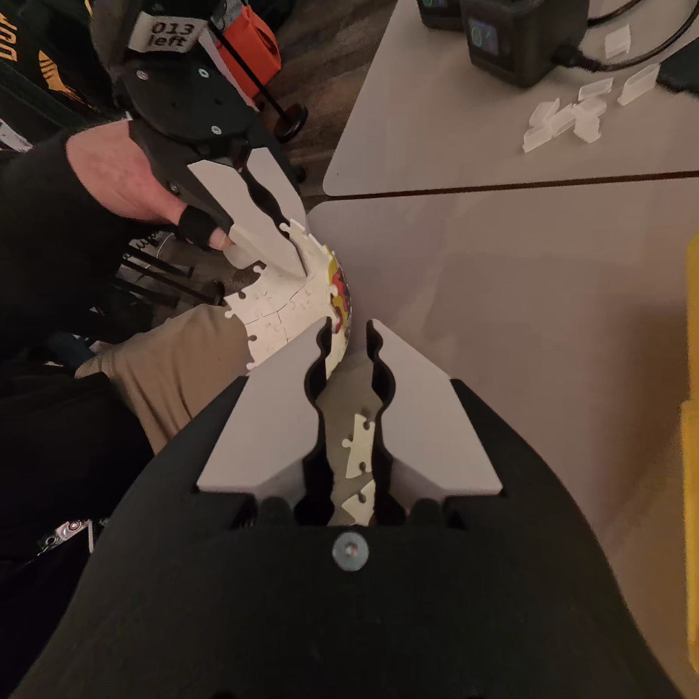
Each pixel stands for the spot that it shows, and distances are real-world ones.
The spot at pixel x=253, y=453 is how far from the spot at pixel x=659, y=10? Reply in plain English.
=> It's about 13.2 in.
What is the depth value of the spot at pixel x=253, y=453? Reply in plain English.
=> That's 2.8 in.
how far between the spot at pixel x=107, y=488 and the spot at pixel x=237, y=121
Reply in plain English.
=> It's about 12.9 in.
Tell me by how much the spot at pixel x=107, y=488 is farther from the camera than the spot at pixel x=659, y=10. Reply in plain English.
=> That's about 3.6 in.
